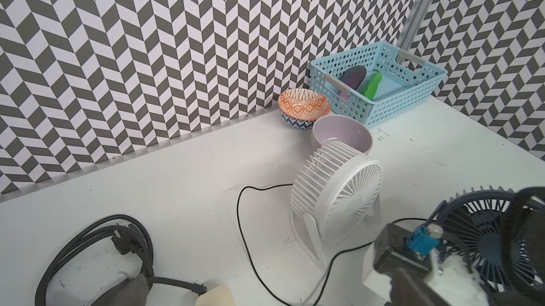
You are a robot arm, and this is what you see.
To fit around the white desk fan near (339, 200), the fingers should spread 16 cm.
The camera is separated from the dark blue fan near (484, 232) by 30 cm.
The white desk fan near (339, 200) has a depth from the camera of 30 cm.
